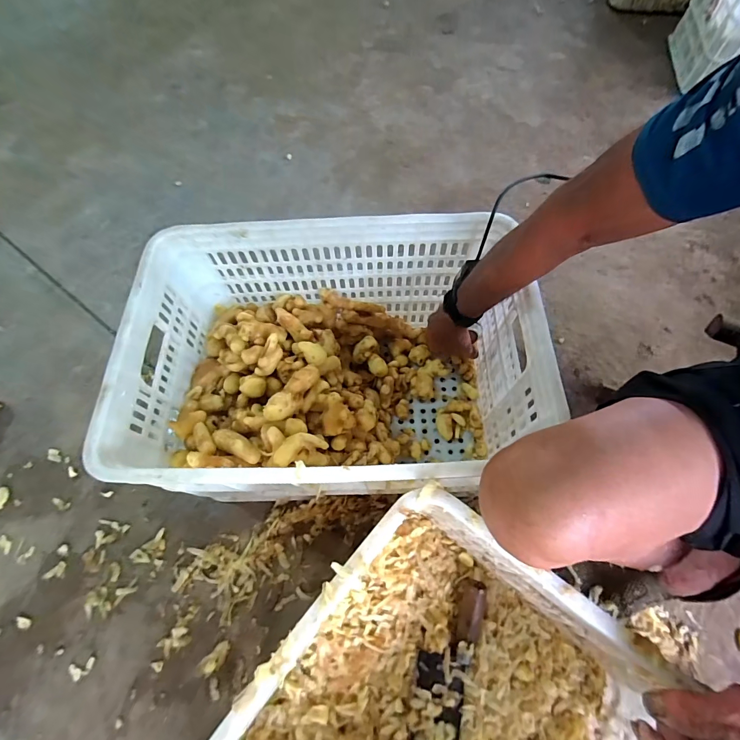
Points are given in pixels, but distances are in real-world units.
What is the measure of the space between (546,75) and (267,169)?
901 mm

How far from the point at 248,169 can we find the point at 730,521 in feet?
3.866

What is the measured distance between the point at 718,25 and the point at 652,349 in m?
0.975

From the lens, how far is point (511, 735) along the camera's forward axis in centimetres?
44.8

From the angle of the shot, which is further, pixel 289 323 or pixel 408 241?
pixel 289 323

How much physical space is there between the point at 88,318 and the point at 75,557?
494 millimetres

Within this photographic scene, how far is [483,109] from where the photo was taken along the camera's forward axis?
1.062 m

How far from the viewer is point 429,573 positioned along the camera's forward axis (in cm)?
48.8

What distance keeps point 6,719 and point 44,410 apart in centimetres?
48.5

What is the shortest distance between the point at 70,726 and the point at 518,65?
182.4cm

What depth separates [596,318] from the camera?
2.521ft

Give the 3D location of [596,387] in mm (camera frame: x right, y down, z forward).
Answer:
(431, 33, 699)

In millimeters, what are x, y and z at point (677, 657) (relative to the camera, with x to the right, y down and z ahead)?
(440, 412, 526)

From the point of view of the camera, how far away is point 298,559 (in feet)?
1.960

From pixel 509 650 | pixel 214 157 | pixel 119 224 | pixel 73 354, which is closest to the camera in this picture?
pixel 509 650

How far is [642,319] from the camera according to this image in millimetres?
768

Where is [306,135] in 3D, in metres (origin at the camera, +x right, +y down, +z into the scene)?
(-0.182, -0.673, 1.051)

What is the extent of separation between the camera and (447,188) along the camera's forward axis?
0.939 metres

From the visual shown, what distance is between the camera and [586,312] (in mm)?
774

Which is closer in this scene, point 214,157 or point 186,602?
point 186,602

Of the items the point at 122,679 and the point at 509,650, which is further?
the point at 122,679

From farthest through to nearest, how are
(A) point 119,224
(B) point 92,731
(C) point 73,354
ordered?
(A) point 119,224
(C) point 73,354
(B) point 92,731

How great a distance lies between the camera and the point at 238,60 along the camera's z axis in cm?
121.3
